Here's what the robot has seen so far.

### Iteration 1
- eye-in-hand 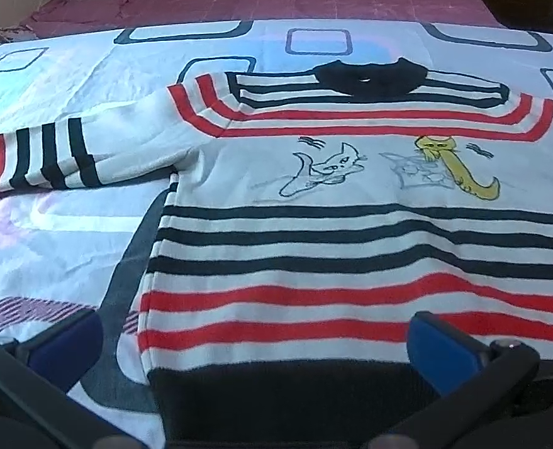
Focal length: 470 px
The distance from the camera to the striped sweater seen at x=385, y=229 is 40.3 cm.
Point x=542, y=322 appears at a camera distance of 32.1 cm.

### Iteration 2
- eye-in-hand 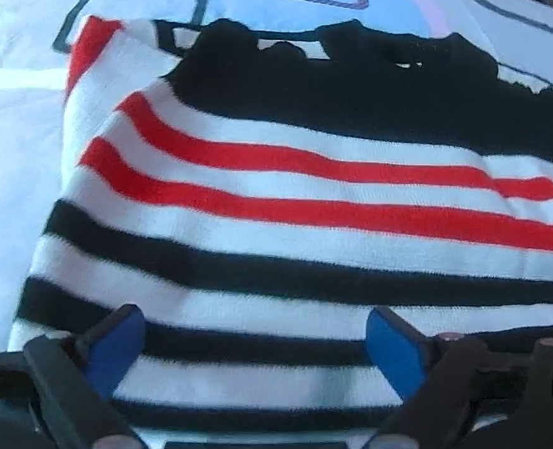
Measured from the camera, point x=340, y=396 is 17.5 cm away.
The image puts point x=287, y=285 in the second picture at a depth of 19.5 cm.

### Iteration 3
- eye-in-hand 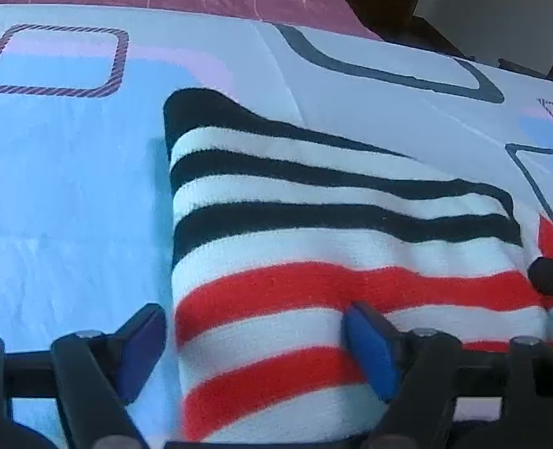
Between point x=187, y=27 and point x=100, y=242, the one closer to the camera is point x=100, y=242.
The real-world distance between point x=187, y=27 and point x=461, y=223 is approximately 29.6 cm.
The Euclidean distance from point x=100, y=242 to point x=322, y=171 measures 11.1 cm.

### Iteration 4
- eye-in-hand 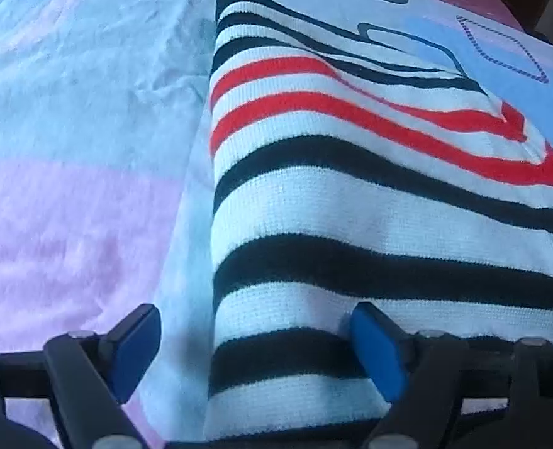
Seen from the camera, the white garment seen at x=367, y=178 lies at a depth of 18.1 cm.
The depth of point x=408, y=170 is 19.5 cm.
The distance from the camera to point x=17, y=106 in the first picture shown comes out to 61.3 cm.
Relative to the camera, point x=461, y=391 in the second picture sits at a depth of 7.8 cm.
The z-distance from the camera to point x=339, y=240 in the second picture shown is 20.8 cm.
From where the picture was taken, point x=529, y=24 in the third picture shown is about 226.4 cm away.
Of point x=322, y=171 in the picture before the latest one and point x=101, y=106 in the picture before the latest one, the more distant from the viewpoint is point x=101, y=106 in the picture before the latest one.
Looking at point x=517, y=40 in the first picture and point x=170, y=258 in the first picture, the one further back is point x=517, y=40 in the first picture.
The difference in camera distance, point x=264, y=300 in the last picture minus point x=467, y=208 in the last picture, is -5.1 cm.
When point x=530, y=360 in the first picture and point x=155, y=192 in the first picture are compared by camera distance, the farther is point x=155, y=192 in the first picture.
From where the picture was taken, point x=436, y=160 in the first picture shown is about 48.4 cm away.
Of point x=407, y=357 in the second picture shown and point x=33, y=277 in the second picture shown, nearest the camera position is point x=407, y=357 in the second picture shown.
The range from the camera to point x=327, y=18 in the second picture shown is 36.9 cm.
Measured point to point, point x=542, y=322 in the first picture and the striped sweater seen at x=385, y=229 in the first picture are 15.9 cm apart.
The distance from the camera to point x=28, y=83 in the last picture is 23.4 cm.
